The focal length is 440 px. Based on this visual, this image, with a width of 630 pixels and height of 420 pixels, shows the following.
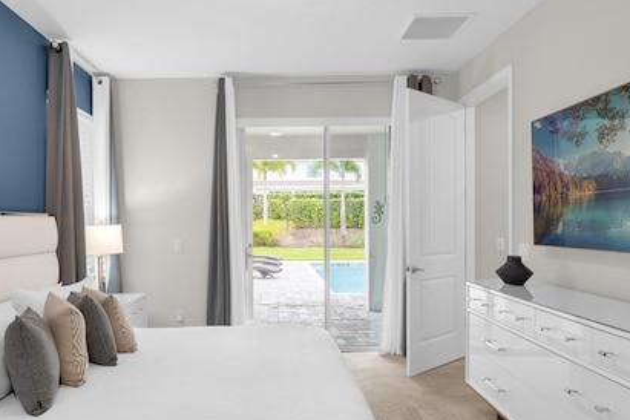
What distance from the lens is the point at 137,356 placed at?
7.34 ft

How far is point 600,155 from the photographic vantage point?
97.3 inches

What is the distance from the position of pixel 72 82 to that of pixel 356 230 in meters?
2.95

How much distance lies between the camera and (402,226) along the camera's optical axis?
14.5 feet

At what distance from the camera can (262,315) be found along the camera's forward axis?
462cm

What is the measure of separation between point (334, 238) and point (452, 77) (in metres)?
1.98

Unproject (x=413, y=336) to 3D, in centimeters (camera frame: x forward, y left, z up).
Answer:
(387, -81, -108)

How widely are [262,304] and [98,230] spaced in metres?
1.85

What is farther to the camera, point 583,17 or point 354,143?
point 354,143

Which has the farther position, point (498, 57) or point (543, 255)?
point (498, 57)

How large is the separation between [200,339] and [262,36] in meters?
2.30

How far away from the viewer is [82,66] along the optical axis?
3.82 meters

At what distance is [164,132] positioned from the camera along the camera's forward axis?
4330mm

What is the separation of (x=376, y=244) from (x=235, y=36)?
246cm

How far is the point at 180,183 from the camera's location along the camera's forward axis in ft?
14.3

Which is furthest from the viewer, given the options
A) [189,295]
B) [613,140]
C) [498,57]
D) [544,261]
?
[189,295]

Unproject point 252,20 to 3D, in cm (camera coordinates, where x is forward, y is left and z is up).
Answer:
(313, 46, 135)

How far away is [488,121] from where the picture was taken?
14.5 feet

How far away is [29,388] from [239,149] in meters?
3.24

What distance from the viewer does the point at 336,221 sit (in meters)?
4.64

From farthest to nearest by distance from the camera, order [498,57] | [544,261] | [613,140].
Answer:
1. [498,57]
2. [544,261]
3. [613,140]

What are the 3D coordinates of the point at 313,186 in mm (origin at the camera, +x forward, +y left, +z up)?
(4642, 37, 247)

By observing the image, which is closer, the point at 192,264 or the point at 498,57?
the point at 498,57
